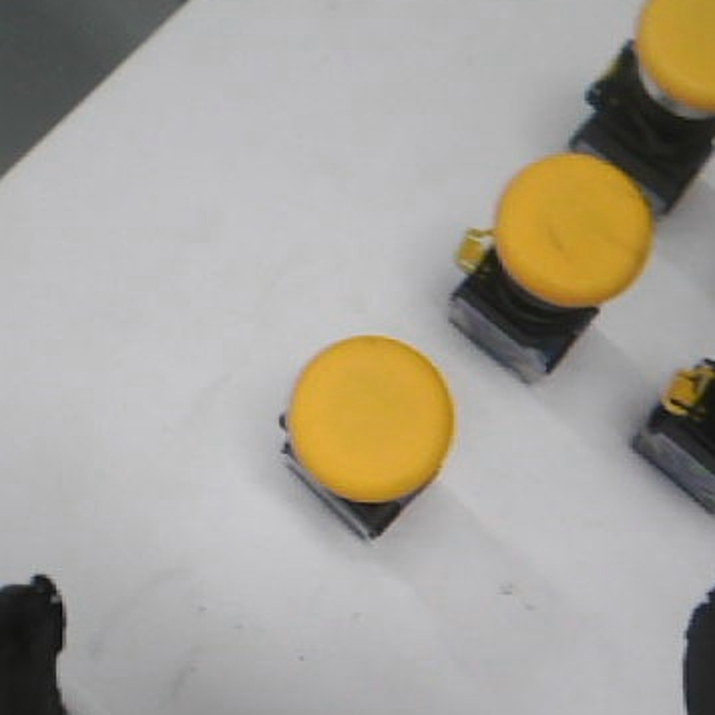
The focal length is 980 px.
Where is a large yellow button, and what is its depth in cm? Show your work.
Pixel: (372, 408)
Endpoints: (298, 383), (445, 456)
Size in the image = √((445 - 298)² + (456 - 383)²) = 164 px
Actual size ≈ 3.7 cm
Distance from the camera = focal length · actual size / size in the image = 980 · 3.7 / 164 = 22.1 cm
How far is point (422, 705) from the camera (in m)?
0.280
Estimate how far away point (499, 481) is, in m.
0.295
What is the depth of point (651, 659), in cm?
28.7
